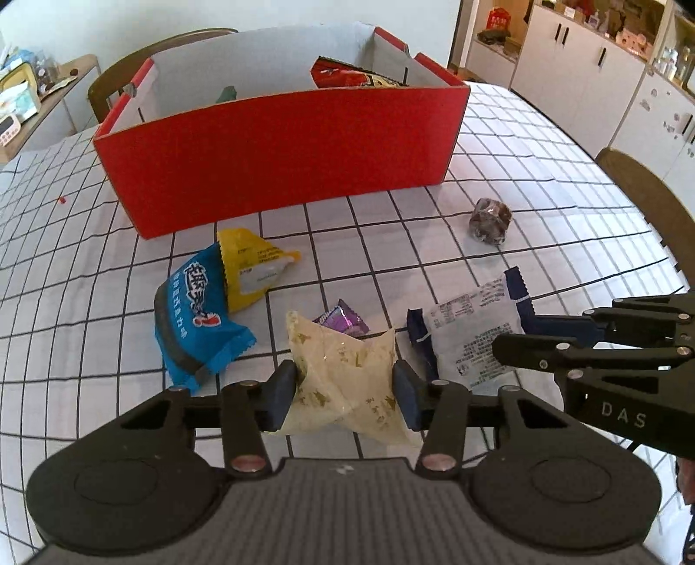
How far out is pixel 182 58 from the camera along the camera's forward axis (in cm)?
26.8

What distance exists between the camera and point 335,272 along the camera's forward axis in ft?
0.762

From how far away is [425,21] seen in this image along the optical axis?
0.857 m

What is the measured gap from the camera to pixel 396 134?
0.224 m

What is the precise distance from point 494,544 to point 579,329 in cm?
15.8

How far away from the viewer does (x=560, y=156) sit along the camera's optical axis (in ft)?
1.188

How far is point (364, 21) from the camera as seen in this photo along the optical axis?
0.827 metres

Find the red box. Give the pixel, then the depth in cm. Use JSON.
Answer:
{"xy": [278, 148], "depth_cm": 20.8}

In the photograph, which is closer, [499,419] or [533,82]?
[499,419]

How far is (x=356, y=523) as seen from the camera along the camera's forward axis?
4.4cm

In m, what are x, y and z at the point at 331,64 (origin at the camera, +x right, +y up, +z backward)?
(-0.011, 0.189, -0.224)

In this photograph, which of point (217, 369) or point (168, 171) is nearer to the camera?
point (217, 369)

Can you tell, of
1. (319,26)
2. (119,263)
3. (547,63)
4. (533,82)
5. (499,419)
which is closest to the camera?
(499,419)

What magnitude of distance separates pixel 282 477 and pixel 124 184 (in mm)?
226

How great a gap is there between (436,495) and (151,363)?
0.656ft

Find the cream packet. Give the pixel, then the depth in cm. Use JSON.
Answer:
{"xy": [343, 373], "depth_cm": 14.0}

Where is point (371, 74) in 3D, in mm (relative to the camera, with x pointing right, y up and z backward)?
(22, 179, -226)

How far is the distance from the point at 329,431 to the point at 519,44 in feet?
9.195

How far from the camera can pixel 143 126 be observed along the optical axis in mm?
155
